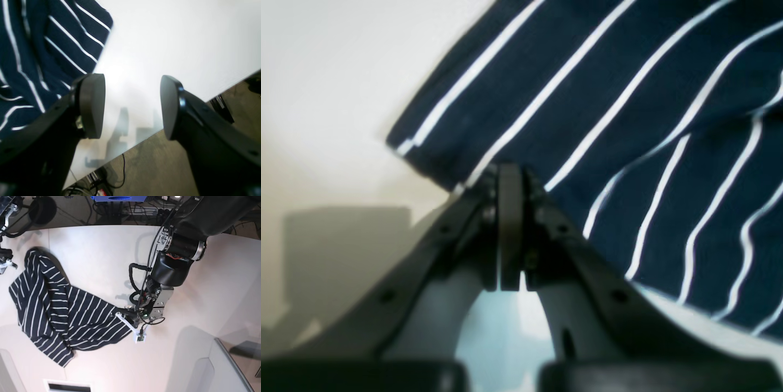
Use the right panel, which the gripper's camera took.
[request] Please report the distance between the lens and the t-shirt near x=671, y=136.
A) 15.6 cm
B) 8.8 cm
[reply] A)
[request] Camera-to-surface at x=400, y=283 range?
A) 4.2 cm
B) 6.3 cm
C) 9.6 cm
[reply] B)
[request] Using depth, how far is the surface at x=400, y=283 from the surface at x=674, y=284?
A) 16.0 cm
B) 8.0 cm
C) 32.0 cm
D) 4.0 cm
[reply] A)
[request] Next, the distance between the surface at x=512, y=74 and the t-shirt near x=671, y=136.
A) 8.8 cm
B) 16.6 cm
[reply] A)
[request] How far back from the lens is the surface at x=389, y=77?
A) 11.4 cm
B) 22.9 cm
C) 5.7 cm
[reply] A)
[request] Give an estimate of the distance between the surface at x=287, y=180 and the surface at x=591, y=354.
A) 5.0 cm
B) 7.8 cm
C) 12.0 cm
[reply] C)
